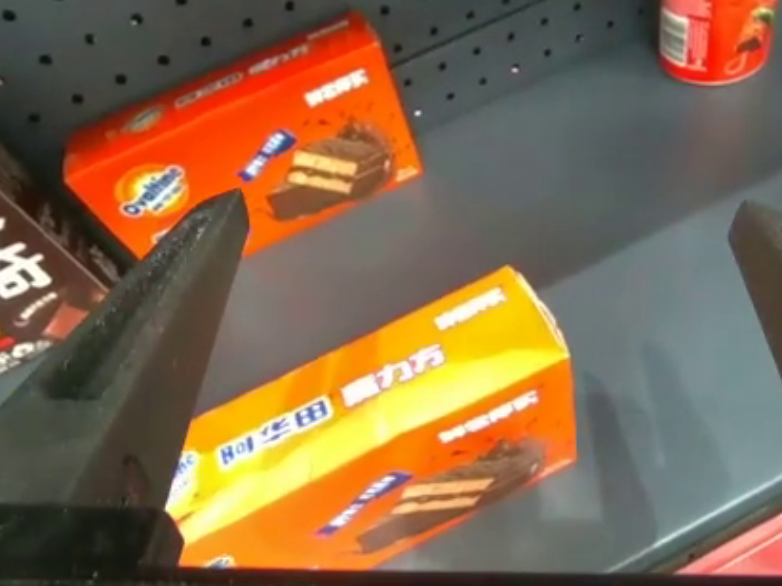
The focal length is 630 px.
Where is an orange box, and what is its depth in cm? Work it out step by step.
Pixel: (284, 130)
Edge pixels: (100, 218), (394, 93)
Apparent size = sqrt((394 - 100)**2 + (218 - 93)**2) = 319 px
True size ~ 17.5 cm
Distance from the camera = focal length * true size / apparent size = 630 * 17.5 / 319 = 34.6 cm
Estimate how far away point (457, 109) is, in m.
0.430
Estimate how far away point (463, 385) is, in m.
0.191
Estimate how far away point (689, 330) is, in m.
0.299
